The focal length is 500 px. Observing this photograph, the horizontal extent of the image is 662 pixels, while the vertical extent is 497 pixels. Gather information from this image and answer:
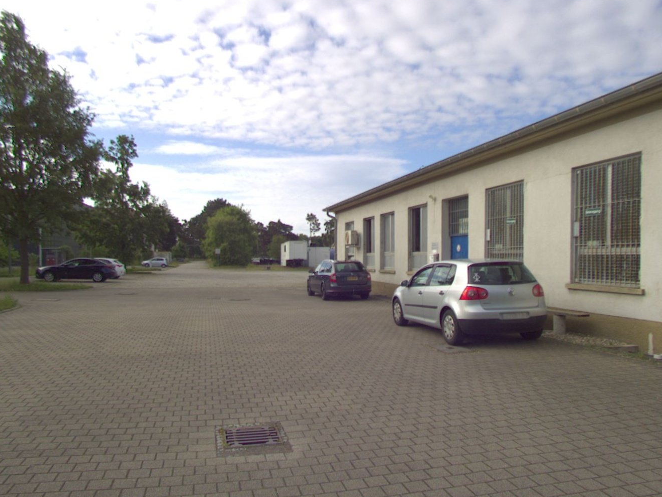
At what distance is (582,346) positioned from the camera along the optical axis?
8480mm

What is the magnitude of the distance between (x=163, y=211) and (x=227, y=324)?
43193 millimetres

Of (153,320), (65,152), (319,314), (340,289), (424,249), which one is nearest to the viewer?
(153,320)

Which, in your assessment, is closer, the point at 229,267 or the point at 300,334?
the point at 300,334

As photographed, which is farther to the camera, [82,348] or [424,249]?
[424,249]

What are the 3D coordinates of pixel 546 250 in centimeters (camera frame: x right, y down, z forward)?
(458, 4, 1083)

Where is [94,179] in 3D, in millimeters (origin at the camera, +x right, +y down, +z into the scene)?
(-12050, -3413, 25265)

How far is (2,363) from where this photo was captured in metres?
7.16

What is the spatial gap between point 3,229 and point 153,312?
36.8 feet

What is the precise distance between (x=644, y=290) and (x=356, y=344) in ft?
16.2

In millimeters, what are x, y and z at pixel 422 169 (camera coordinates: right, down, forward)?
(2757, -2290, 15259)

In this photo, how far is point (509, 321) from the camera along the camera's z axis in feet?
27.4

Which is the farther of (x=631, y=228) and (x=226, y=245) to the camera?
(x=226, y=245)

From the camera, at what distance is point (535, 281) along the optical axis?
8.70m

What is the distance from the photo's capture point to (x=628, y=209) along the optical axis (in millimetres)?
8920

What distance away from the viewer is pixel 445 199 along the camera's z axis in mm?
15257

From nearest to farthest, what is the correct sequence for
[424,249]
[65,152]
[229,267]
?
1. [424,249]
2. [65,152]
3. [229,267]

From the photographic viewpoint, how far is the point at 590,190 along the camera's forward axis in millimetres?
10022

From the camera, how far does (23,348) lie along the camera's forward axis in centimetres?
851

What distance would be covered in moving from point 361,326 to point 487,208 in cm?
459

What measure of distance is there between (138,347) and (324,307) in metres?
8.69

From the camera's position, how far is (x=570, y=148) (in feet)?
33.2

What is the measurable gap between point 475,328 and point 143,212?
46798 mm
